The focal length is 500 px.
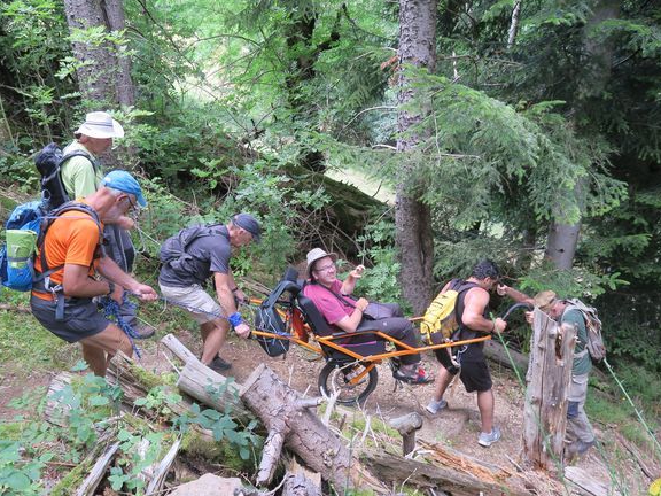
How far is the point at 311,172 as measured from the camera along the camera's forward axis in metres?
9.95

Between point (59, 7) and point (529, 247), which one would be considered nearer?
point (529, 247)

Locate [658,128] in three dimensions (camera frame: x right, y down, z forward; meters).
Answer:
(4.42, -1.62, 6.69)

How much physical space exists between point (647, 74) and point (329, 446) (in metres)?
6.78

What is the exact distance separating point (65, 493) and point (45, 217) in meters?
1.97

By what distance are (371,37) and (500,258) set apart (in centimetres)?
505

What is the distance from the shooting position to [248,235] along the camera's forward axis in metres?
4.84

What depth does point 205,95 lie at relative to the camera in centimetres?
1215

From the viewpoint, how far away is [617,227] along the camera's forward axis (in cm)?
745

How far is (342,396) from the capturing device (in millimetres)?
6029

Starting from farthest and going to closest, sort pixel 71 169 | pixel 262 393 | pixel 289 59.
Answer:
pixel 289 59, pixel 71 169, pixel 262 393

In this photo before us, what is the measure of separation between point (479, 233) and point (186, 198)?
5.53 metres

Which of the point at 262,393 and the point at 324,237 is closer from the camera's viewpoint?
the point at 262,393

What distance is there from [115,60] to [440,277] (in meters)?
6.42

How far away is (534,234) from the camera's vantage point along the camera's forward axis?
8.50 meters

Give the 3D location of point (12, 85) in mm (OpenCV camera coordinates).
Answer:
(-6171, -3147, 9479)

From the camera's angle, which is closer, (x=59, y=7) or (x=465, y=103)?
(x=465, y=103)

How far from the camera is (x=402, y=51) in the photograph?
7.07 m

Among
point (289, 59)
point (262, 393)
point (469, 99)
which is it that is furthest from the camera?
point (289, 59)

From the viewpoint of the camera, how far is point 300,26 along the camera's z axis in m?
10.6

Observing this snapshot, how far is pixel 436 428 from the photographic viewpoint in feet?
18.9

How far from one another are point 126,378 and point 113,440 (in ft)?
1.98

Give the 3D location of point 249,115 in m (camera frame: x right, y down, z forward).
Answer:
(-1.67, -2.73, 10.12)
